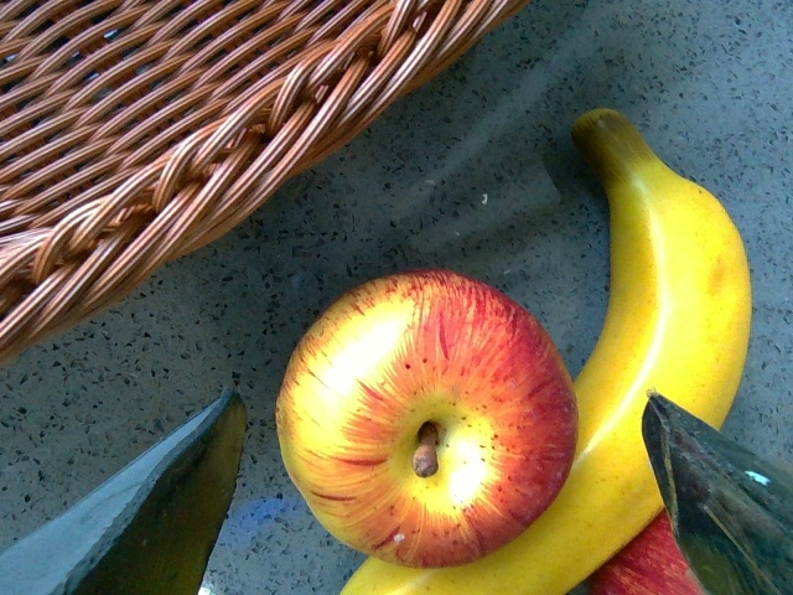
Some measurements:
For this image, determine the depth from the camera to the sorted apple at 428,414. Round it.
11 centimetres from the camera.
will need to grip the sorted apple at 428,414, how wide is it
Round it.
6 centimetres or so.
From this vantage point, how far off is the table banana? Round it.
I'd estimate 15 centimetres.
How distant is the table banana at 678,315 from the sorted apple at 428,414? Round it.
Looks like 9 centimetres.
